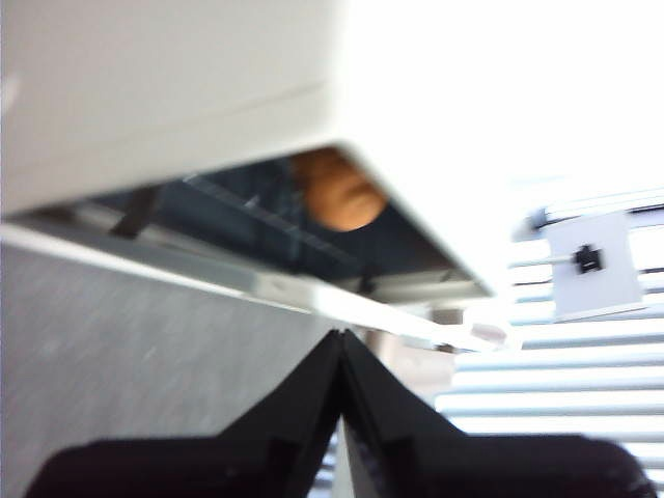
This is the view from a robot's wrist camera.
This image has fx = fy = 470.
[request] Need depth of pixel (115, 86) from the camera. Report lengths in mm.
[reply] 142 millimeters
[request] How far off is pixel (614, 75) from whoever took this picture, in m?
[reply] 0.756 meters
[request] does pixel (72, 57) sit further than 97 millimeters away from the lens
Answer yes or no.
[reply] Yes
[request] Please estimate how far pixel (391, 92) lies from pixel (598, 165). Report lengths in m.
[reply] 1.212 meters
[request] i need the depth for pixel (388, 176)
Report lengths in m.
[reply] 0.141 meters
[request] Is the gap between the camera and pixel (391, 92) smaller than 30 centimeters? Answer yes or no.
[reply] Yes
